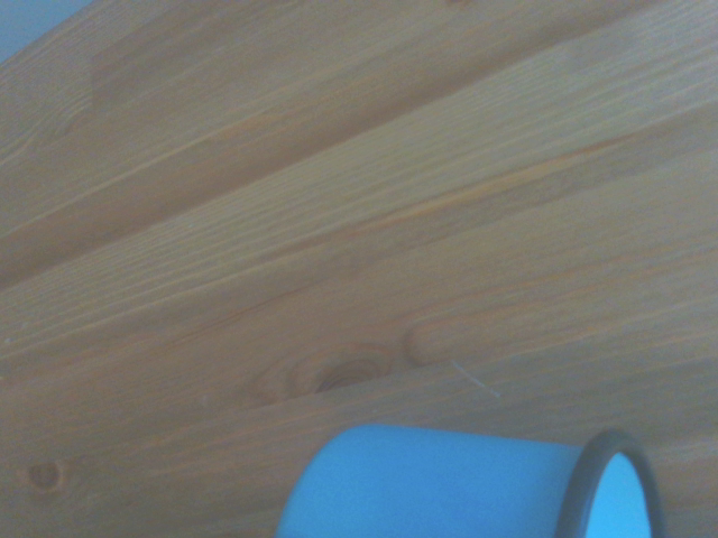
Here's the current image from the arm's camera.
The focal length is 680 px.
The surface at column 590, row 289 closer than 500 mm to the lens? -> Yes
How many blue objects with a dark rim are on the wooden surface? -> Just one
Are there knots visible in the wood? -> Yes, there are
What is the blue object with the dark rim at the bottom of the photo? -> It looks like a cup or mug lying on its side.
